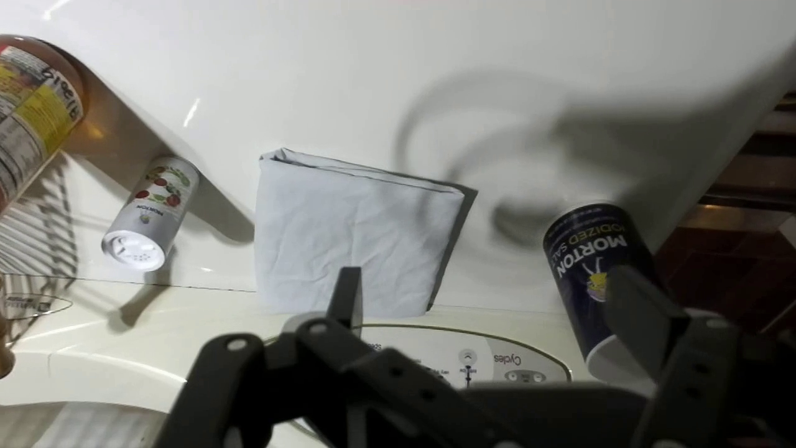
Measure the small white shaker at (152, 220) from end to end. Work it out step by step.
Physical size ≈ 9.4 cm
Edges: (124, 266), (189, 162)
Size in the image = √((189 - 124)² + (266 - 162)²) = 123 px
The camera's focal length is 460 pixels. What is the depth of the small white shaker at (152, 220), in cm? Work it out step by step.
Distance from the camera = focal length × physical size / size in the image = 460 × 9.4 / 123 = 35.2 cm
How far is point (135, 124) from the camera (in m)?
0.348
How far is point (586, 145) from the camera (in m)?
0.374
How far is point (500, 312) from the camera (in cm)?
52.9
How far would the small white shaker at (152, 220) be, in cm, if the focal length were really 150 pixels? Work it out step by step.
Distance from the camera = focal length × physical size / size in the image = 150 × 9.4 / 123 = 11.5 cm
